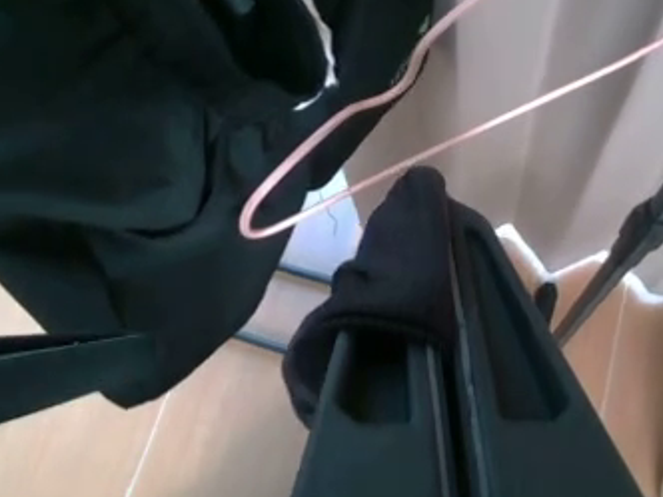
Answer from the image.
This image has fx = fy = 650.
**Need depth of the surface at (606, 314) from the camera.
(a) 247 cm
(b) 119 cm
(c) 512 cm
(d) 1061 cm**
b

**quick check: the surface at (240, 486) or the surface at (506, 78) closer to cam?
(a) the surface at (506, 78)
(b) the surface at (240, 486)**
a

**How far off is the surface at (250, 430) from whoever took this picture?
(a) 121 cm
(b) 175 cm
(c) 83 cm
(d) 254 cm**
a

